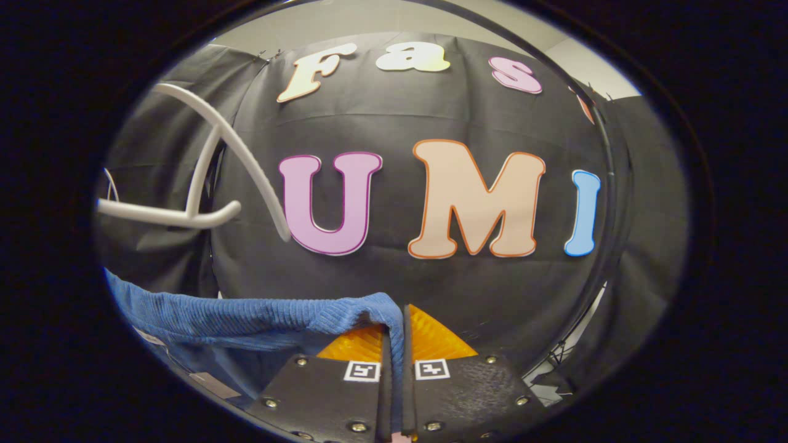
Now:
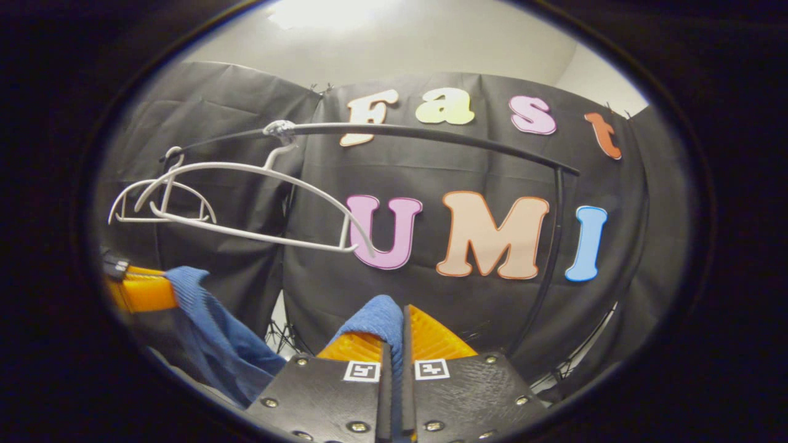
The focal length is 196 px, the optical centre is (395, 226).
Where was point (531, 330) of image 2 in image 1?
[529, 316]
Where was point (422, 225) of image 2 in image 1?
[382, 189]
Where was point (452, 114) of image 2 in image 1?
[423, 62]
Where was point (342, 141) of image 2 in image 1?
[280, 97]
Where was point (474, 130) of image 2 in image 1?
[450, 78]
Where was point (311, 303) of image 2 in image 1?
hidden
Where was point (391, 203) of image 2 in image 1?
[338, 160]
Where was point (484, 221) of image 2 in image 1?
[470, 179]
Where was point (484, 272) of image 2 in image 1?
[472, 250]
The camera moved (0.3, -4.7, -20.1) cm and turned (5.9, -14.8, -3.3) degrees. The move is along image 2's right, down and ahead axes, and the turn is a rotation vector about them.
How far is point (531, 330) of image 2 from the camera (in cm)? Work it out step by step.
Same point in image 1: (529, 316)
Lens distortion: too large to triangulate
Depth: about 50.5 cm
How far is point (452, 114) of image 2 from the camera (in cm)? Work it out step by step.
Same point in image 1: (423, 62)
Lens distortion: too large to triangulate
Depth: about 63.0 cm
